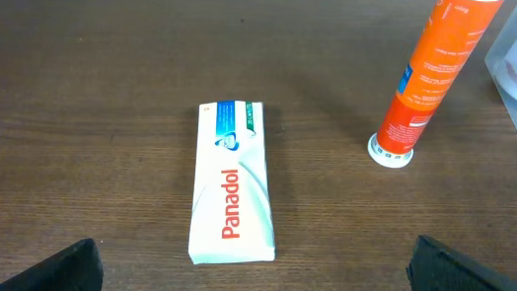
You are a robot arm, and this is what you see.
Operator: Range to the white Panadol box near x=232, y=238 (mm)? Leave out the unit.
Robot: 191
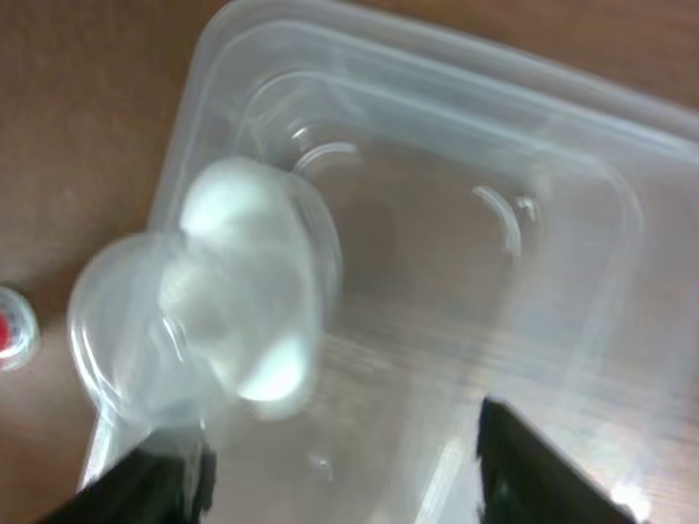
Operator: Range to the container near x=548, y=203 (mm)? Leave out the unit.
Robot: 202
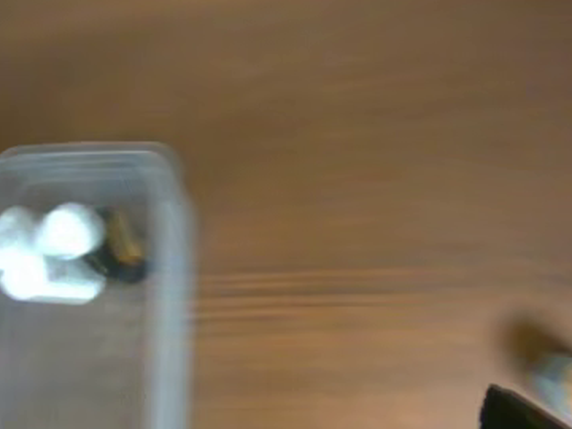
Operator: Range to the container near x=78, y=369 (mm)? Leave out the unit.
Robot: 421
